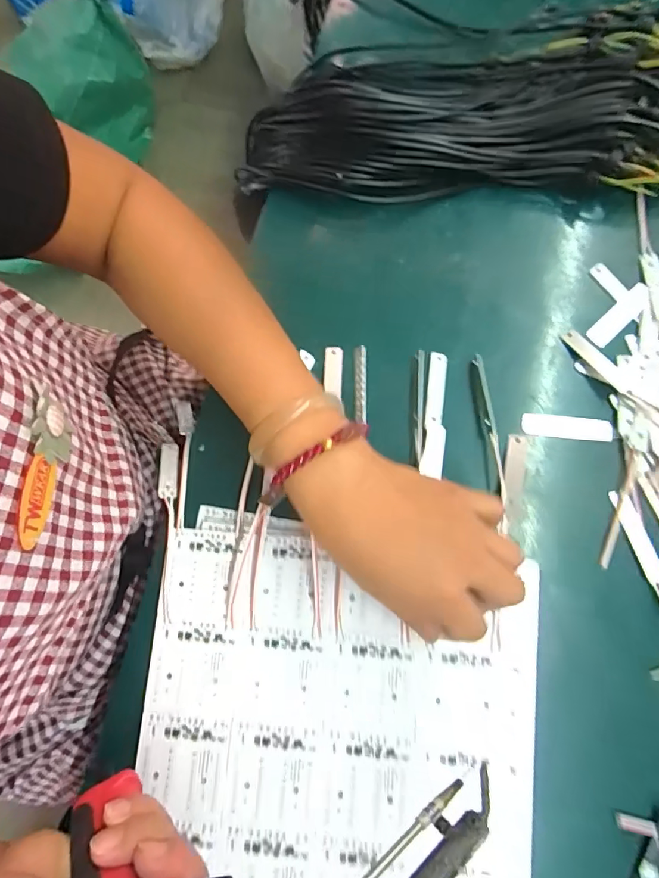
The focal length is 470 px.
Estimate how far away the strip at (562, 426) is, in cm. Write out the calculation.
Endpoints: (520, 424), (614, 431)
True size ~ 6.7 cm
Size in pixels = sqrt((614 - 520)**2 + (431 - 424)**2) = 94 px
Depth = focal length * true size / size in pixels = 470 * 6.7 / 94 = 33.5 cm
